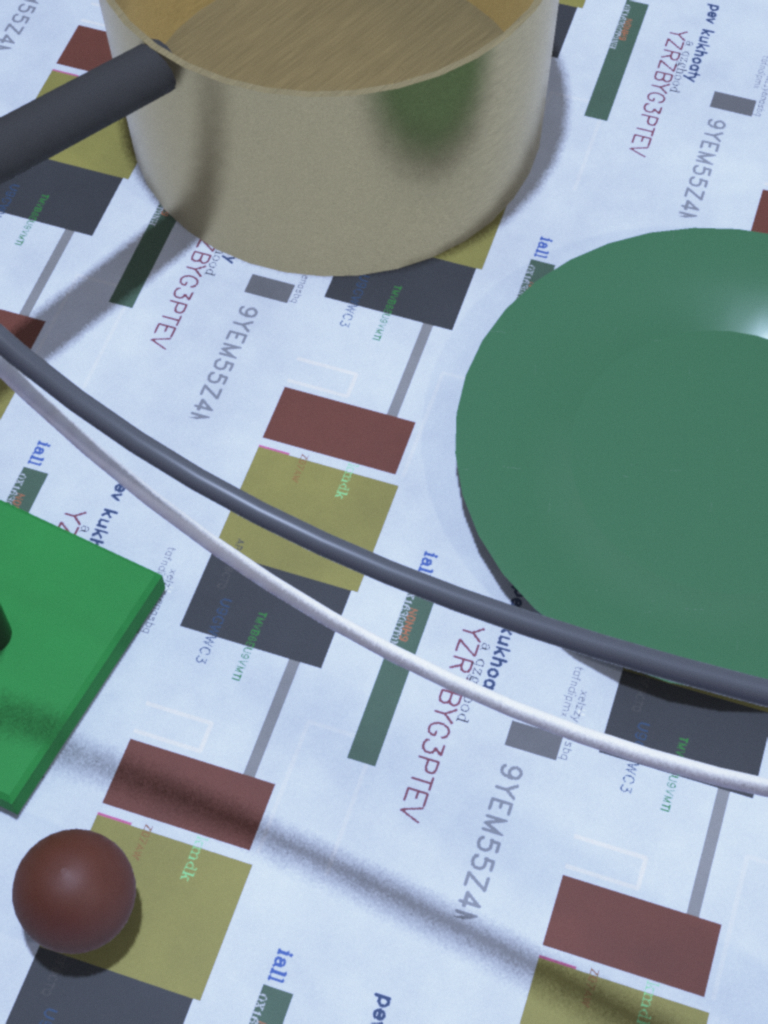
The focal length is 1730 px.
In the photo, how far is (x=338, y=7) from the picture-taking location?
84.8cm

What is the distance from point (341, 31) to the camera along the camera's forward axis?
84.0 cm

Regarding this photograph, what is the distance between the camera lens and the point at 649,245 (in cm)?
75.8

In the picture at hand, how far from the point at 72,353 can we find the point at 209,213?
8.5 cm

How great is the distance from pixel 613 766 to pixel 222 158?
0.293 meters

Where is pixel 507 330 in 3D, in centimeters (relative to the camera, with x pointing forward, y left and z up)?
(73.6, -5.2, 7.7)

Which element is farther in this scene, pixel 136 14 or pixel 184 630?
pixel 136 14

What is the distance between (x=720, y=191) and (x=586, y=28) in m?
0.118

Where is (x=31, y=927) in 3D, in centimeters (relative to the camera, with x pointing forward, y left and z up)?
(59.2, 12.0, -14.2)

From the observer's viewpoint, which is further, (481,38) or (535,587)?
(481,38)

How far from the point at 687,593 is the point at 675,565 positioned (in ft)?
0.045

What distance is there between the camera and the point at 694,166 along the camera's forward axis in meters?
0.800

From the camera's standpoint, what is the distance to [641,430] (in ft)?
2.369

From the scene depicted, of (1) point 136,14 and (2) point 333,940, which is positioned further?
(1) point 136,14

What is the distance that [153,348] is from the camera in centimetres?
75.1

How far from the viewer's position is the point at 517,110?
2.411ft

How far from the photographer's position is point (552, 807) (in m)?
0.643
